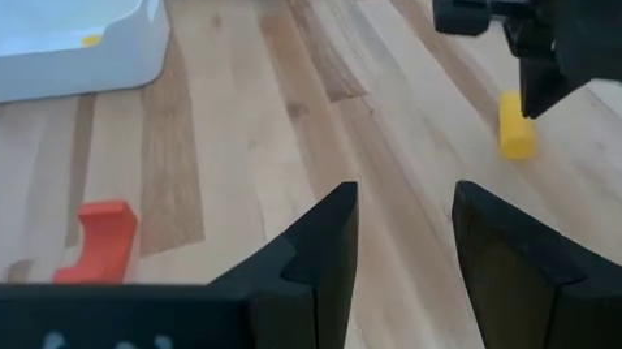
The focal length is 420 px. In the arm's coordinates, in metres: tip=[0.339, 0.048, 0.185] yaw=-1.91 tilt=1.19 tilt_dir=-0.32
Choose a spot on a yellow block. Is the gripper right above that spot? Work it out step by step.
Yellow block: at (514, 139)
Spot straight below the gripper: below the picture
Offset right in the picture ≈ 0.108 m
Offset up in the picture ≈ 0.191 m
Picture right, in the arm's axes = (cos(yaw), sin(yaw)) = (cos(-1.91), sin(-1.91)) = (-0.333, -0.943)
Picture up, in the arm's axes = (-sin(yaw), cos(yaw)) = (0.943, -0.333)
Move = offset right * picture right + offset up * picture up = 0.108 * (-0.333, -0.943) + 0.191 * (0.943, -0.333) = (0.144, -0.165) m
New position = tip + move = (0.339, 0.048) + (0.144, -0.165) = (0.483, -0.117) m
Length of the move = sqrt(0.144^2 + (-0.165)^2) = 0.219 m
Lined up (within 0.02 m)? 0.219 >= 0.02, so no
